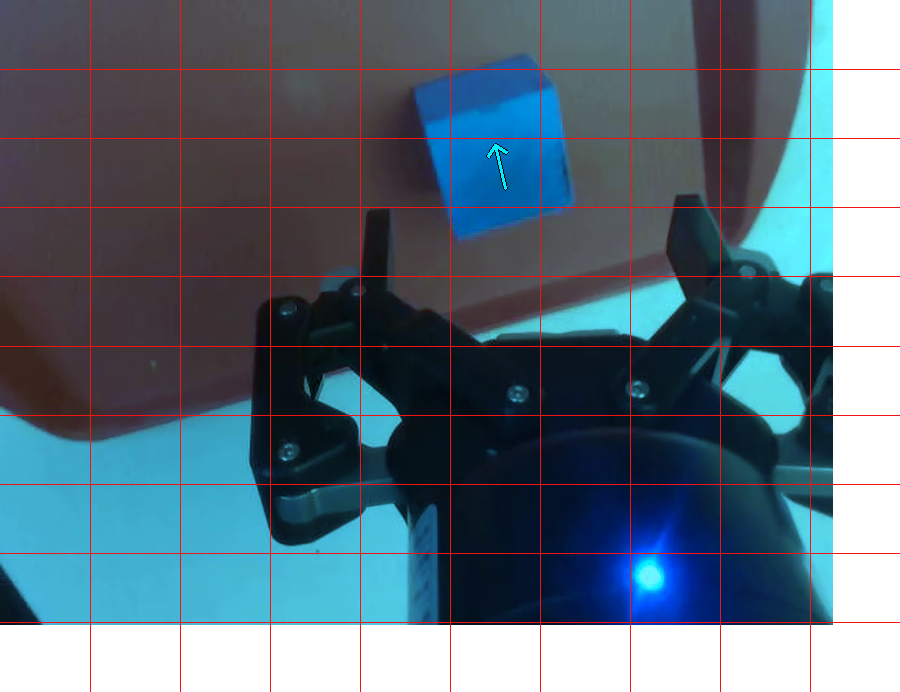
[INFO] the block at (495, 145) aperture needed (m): 0.050
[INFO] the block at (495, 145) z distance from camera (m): 0.295
